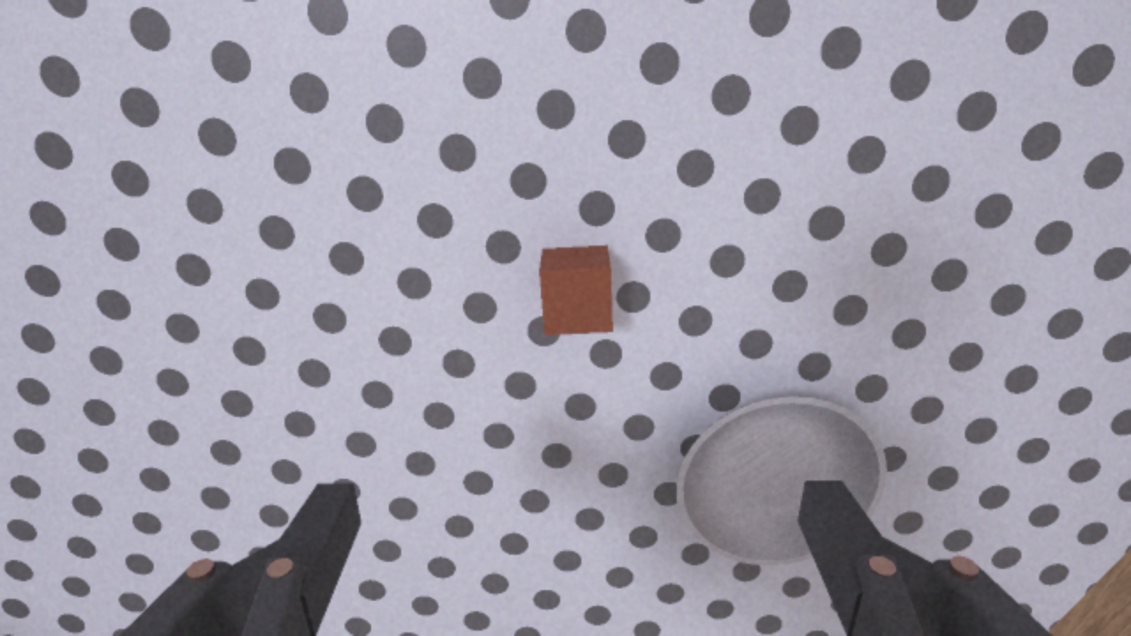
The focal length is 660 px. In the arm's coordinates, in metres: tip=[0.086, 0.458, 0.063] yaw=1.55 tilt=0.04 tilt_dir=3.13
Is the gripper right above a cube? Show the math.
Cube: pixel (576, 290)
Where the gripper would land: (576, 316)
Offset right in the image ~ 0.000 m
Offset up in the image ~ 0.010 m
Image right, in the arm's axes = (cos(yaw), sin(yaw)) = (cos(1.55), sin(1.55)) = (0.021, 1.000)
Image up, in the arm's axes = (-sin(yaw), cos(yaw)) = (-1.000, 0.021)
Move = offset right * image right + offset up * image up = 0.000 * (0.021, 1.000) + 0.010 * (-1.000, 0.021) = (-0.010, 0.000) m
Goal = tip + move = (0.086, 0.458) + (-0.010, 0.000) = (0.076, 0.458) m
Length of the move = sqrt((-0.010)**2 + 0.000**2) = 0.010 m
Lined up (within 0.02 m)? 0.010 < 0.02, so yes
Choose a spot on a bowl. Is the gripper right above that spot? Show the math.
Bowl: pixel (769, 472)
Where the gripper would land: (576, 316)
Offset right in the image ~ 0.088 m
Offset up in the image ~ -0.089 m
Image right, in the arm's axes = (cos(yaw), sin(yaw)) = (cos(1.55), sin(1.55)) = (0.021, 1.000)
Image up, in the arm's axes = (-sin(yaw), cos(yaw)) = (-1.000, 0.021)
Move = offset right * image right + offset up * image up = 0.088 * (0.021, 1.000) + (-0.089) * (-1.000, 0.021) = (0.091, 0.086) m
Goal = tip + move = (0.086, 0.458) + (0.091, 0.086) = (0.177, 0.544) m
Length of the move = sqrt(0.091**2 + 0.086**2) = 0.125 m
Lined up (within 0.02 m)? 0.125 >= 0.02, so no
